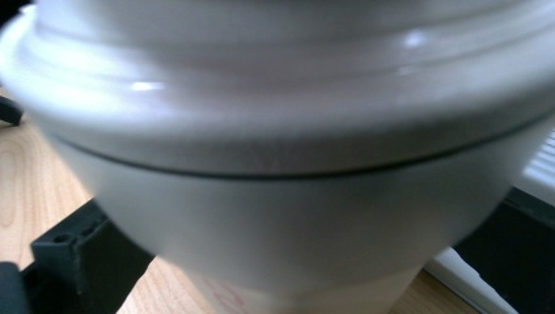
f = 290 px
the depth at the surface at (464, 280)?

5.5 in

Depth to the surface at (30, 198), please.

8.2 in

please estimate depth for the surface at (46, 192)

8.3 in

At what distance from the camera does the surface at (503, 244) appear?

2.6 in

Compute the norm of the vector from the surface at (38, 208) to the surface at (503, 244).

10.2 in

